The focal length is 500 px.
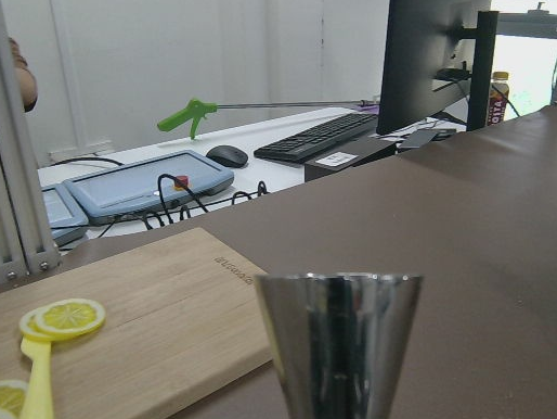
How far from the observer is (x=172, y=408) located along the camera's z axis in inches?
15.34

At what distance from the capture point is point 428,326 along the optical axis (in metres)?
0.48

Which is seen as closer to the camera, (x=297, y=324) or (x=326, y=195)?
(x=297, y=324)

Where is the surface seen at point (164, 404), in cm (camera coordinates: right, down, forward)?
(-8.6, 14.7, 38.4)

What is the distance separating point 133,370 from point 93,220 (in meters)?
0.58

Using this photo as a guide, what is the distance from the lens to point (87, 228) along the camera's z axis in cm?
92.2

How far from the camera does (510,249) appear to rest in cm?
61.1

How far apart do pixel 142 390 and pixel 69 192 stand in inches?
30.42

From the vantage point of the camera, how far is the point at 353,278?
11.9 centimetres

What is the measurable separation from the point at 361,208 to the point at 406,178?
15.4 centimetres

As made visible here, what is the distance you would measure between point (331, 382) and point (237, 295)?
1.312 ft

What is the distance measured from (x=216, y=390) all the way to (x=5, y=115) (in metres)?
0.35

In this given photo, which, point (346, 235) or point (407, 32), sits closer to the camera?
point (346, 235)

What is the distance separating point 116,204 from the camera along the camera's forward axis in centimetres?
99.8

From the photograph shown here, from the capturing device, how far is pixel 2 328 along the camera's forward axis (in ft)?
1.56

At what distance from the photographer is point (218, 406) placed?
0.40 m

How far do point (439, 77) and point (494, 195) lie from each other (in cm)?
40.2

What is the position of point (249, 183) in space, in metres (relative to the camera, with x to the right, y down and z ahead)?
(-0.064, -0.057, 1.133)

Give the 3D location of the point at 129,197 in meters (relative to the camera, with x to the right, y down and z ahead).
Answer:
(-0.300, -0.025, 1.031)

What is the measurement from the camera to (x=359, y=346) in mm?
118

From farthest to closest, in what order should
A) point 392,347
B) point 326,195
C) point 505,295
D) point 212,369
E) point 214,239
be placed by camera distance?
1. point 326,195
2. point 214,239
3. point 505,295
4. point 212,369
5. point 392,347

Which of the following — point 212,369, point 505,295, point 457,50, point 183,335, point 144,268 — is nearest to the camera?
point 212,369

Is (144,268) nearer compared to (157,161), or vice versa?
(144,268)
